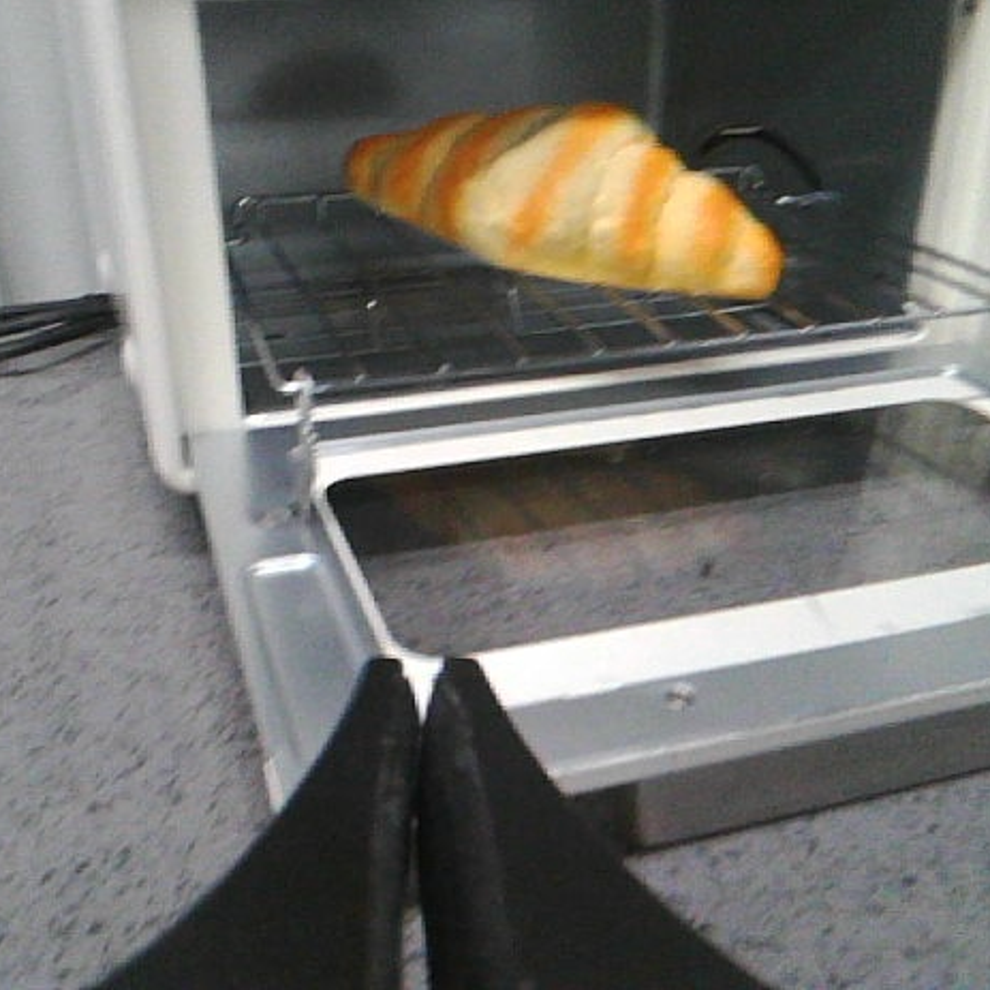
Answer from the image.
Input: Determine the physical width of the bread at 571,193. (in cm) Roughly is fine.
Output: ~6 cm
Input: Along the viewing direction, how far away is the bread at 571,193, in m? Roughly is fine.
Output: ~0.32 m
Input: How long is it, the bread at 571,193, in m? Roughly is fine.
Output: ~0.15 m
